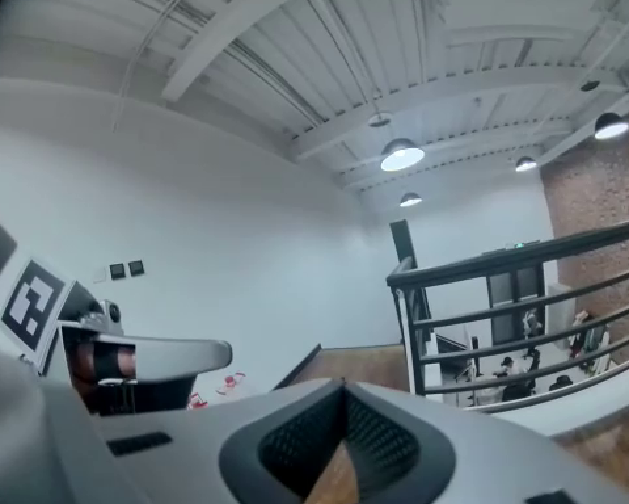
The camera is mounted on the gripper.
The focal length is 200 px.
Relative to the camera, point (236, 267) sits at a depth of 6.1 ft.
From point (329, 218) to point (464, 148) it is 11.4 ft.
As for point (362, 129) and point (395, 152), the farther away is point (362, 129).
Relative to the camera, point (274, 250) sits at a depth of 7.7 ft.
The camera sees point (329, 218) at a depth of 12.7 ft.
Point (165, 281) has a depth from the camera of 4.2 ft.
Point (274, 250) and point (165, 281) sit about 4.1 ft from each other.
